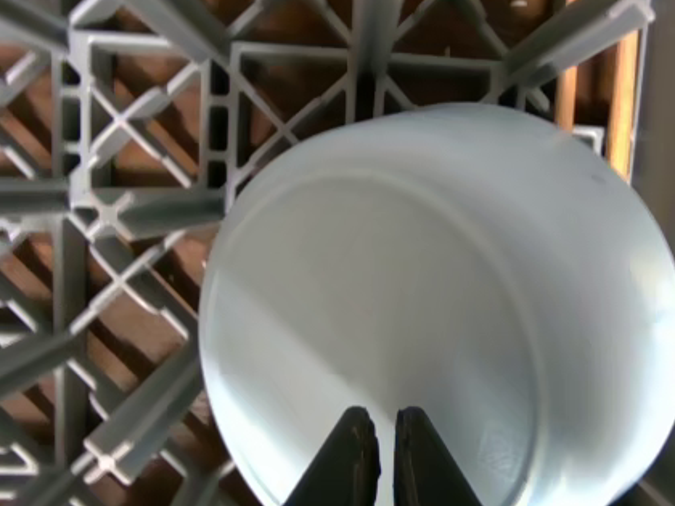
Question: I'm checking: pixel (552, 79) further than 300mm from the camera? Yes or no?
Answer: No

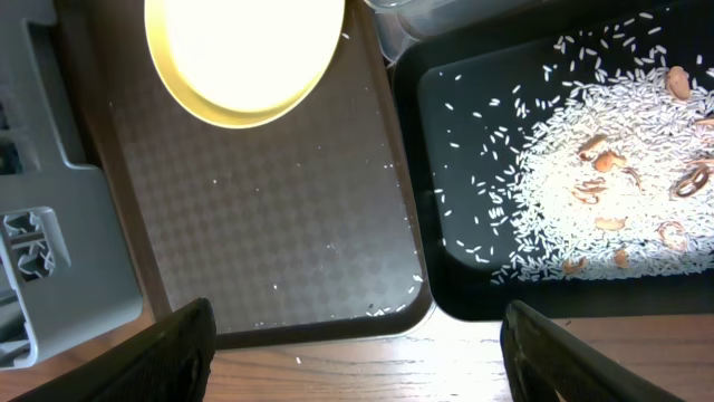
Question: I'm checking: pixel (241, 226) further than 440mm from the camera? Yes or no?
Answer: No

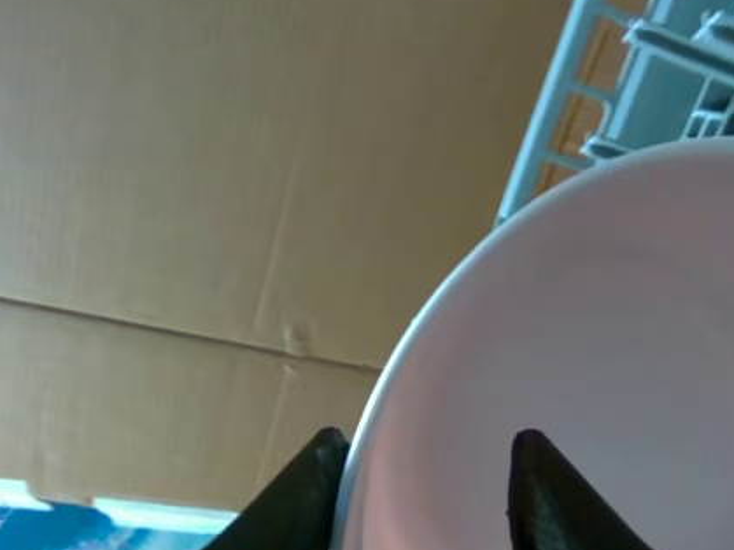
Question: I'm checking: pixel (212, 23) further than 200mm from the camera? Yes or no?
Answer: Yes

